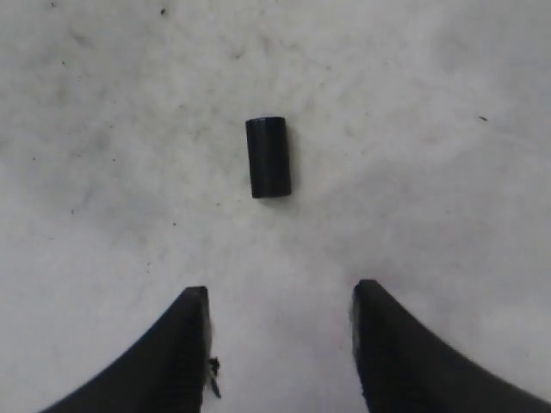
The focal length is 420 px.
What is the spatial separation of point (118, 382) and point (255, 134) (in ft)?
0.420

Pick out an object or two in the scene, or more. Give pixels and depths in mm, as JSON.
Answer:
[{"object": "black sleeve", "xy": [269, 157], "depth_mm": 186}, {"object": "white cloth", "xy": [430, 130], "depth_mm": 193}]

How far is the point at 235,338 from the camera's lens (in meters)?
0.202

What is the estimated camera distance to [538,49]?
0.622ft

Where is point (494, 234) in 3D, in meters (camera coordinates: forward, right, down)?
(0.191, 0.097, 0.021)

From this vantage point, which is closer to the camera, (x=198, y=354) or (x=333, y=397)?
(x=198, y=354)

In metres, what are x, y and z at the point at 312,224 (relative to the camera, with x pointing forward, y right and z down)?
(0.198, 0.016, 0.017)

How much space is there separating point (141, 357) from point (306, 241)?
122 mm

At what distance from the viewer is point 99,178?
0.676ft

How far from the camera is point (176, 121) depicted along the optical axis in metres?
0.203

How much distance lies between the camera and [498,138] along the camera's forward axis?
19.1 centimetres

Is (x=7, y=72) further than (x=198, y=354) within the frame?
Yes

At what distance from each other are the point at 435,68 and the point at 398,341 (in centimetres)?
14.5

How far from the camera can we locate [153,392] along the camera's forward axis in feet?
0.240

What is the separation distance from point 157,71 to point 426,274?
158 millimetres

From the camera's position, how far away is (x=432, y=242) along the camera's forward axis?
0.194 meters

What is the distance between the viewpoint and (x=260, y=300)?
20.0 cm
